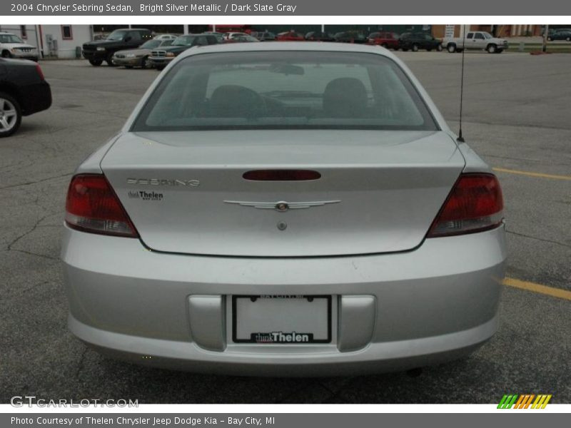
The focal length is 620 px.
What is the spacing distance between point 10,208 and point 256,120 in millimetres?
3876

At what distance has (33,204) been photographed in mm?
6059

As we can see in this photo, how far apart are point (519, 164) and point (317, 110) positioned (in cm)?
545

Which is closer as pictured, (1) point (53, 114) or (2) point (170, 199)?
(2) point (170, 199)

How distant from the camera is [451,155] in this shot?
8.11 feet

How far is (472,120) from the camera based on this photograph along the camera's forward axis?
11969mm

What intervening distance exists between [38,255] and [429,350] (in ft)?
10.8

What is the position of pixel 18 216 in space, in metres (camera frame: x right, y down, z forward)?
(-2.43, 0.02, 5.66)

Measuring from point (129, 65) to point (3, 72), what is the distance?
2039 cm

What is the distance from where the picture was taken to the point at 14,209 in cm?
590

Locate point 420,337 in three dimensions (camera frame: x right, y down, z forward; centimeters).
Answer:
(50, 46, 231)

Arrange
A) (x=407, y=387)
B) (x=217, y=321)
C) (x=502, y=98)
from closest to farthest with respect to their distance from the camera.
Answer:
(x=217, y=321)
(x=407, y=387)
(x=502, y=98)

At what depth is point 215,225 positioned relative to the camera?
2287 mm

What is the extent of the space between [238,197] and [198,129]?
2.42 ft

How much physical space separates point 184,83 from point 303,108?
0.72 metres

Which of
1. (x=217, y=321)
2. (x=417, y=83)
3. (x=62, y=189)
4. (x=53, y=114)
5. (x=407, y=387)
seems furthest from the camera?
(x=53, y=114)

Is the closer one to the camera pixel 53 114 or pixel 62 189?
pixel 62 189

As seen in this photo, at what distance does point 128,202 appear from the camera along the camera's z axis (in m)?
2.36

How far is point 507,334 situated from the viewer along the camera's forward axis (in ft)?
10.9

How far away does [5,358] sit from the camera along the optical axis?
10.2ft

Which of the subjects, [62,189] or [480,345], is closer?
[480,345]

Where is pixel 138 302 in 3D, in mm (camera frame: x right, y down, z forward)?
(-541, 325, 2291)

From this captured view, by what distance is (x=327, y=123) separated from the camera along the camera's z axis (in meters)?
2.95
